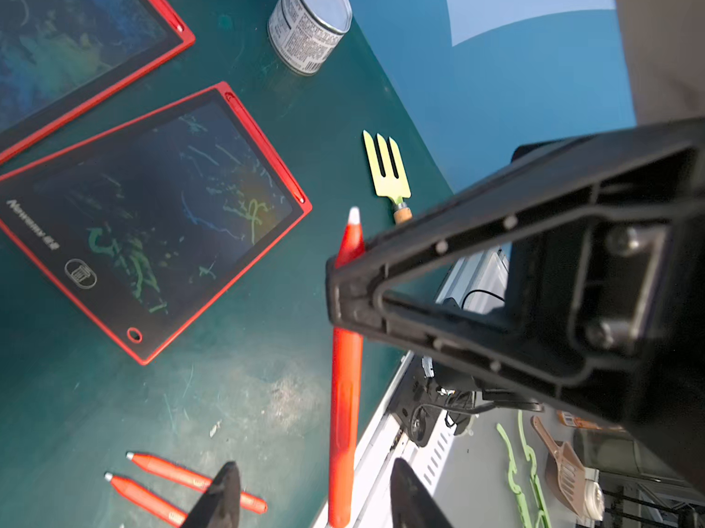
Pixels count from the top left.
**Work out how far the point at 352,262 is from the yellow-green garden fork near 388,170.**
37.3 centimeters

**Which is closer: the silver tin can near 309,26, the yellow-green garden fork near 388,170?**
the silver tin can

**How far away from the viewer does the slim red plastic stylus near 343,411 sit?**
10.6 centimeters

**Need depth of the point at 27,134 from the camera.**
19.0 centimeters

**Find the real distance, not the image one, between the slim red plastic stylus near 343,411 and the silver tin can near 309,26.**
35.0 centimeters

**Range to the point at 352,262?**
8.9 centimeters

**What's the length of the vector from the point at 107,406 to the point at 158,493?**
6.8 centimeters

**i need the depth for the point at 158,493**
19.1 centimeters

